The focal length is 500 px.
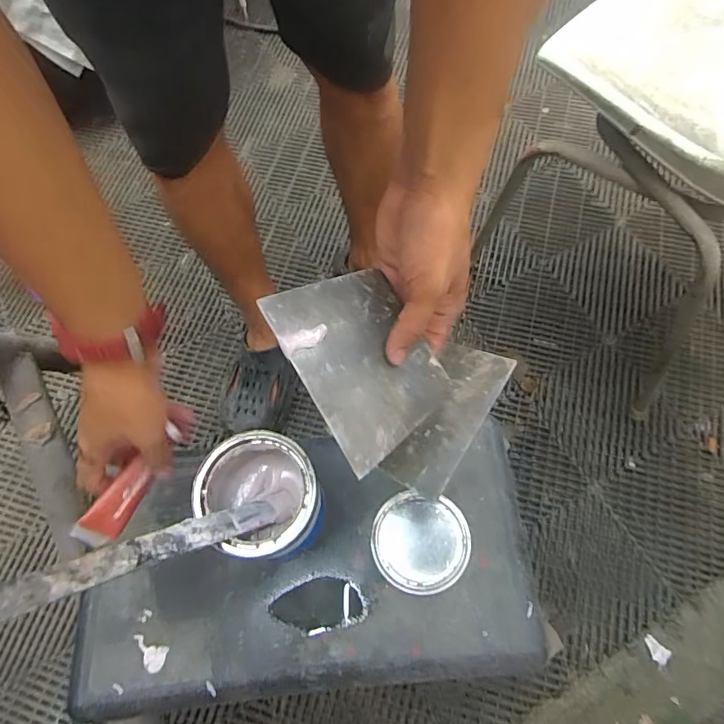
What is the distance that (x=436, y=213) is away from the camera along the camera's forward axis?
0.325m

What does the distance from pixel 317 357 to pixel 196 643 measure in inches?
12.80

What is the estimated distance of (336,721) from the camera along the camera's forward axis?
0.709 metres

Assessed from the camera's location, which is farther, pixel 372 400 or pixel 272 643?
pixel 272 643

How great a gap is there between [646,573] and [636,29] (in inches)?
31.32

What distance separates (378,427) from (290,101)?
1.139 metres

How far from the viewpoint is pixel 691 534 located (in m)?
0.783

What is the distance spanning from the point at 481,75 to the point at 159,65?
0.367m

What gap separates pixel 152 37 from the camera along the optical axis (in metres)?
0.481

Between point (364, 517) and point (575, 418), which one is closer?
point (364, 517)

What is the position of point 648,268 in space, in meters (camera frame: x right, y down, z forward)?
(0.572, -0.187, 0.993)

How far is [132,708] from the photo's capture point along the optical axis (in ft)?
1.483

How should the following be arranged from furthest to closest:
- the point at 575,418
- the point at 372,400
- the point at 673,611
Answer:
the point at 575,418
the point at 673,611
the point at 372,400

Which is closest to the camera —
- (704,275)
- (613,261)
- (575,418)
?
(704,275)

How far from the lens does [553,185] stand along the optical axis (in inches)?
42.64

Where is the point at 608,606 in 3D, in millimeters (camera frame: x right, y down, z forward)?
(374, 370, 752)

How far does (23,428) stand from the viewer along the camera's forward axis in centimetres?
61.2

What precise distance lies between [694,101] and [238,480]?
0.737m

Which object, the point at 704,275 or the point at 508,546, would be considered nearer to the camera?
the point at 508,546

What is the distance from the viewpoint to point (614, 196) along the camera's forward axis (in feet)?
3.487

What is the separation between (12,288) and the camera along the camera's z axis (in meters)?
1.035

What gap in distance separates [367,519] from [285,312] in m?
0.264

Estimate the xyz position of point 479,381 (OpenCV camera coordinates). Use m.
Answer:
(0.098, 0.016, 0.414)
